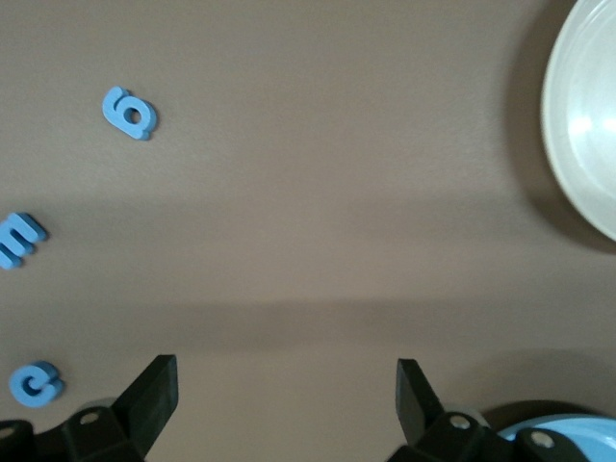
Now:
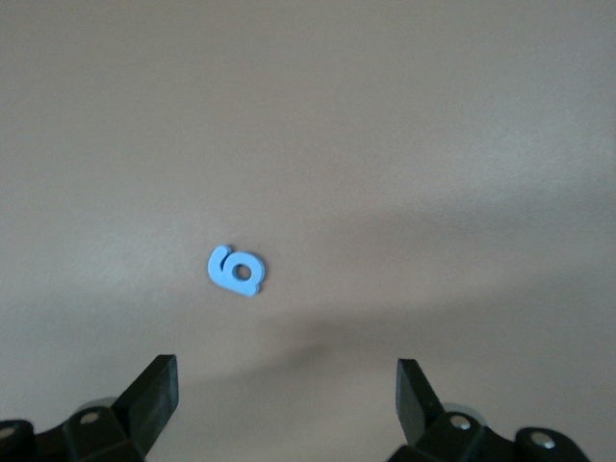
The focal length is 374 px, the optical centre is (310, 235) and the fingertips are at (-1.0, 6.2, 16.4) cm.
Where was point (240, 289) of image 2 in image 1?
[128, 130]
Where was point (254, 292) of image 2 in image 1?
[141, 136]
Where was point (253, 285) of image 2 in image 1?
[141, 129]
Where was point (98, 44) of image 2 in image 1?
out of view
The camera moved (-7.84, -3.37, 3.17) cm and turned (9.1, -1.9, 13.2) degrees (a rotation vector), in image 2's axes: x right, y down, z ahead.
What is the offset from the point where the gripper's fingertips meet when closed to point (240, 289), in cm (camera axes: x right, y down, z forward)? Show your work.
Match in image 1: (128, 130)
Lens distortion: small
With the camera's turn undone = (128, 130) rotated by (-9.1, 1.9, -13.2) degrees = (135, 233)
Disparity in x = 135 - 240 = -105 px
Pixels from centre = 135 - 310 = -175 px
Depth = (focal length · move right - pixels from centre · move ahead) / disparity = (374 · (-7.84) - (-175) · 3.17) / (-105) = (-2932.16 - (-554.75)) / (-105) = -2377.41 / (-105) = 22.6 cm
Right of the camera = (x - centre x) · depth / focal length = (240 - 310) · 22.6 / 374 = -4.2 cm
Down from the camera = (y - centre y) · depth / focal length = (289 - 235) · 22.6 / 374 = 3.3 cm
From the fingertips = (right, down, depth) - fingertips = (-4.2, 3.3, 22.6) - (-1.0, 6.2, 16.4) = (-3.2, -2.9, 6.2) cm
Would closing now pinch that exact spot? no
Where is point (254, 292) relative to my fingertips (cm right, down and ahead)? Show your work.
Match in image 1: (141, 136)
Lens distortion: small
With the camera's turn undone = (141, 136) rotated by (-9.1, 1.9, -13.2) degrees = (148, 236)
Disparity in x = 148 - 254 = -106 px
Pixels from centre = 148 - 310 = -162 px
Depth = (focal length · move right - pixels from centre · move ahead) / disparity = (374 · (-7.84) - (-162) · 3.17) / (-106) = (-2932.16 - (-513.54)) / (-106) = -2418.62 / (-106) = 22.8 cm
Right of the camera = (x - centre x) · depth / focal length = (254 - 310) · 22.8 / 374 = -3.4 cm
Down from the camera = (y - centre y) · depth / focal length = (292 - 235) · 22.8 / 374 = 3.5 cm
From the fingertips = (right, down, depth) - fingertips = (-3.4, 3.5, 22.8) - (-1.0, 6.2, 16.4) = (-2.4, -2.7, 6.4) cm
Would closing now pinch that exact spot? no
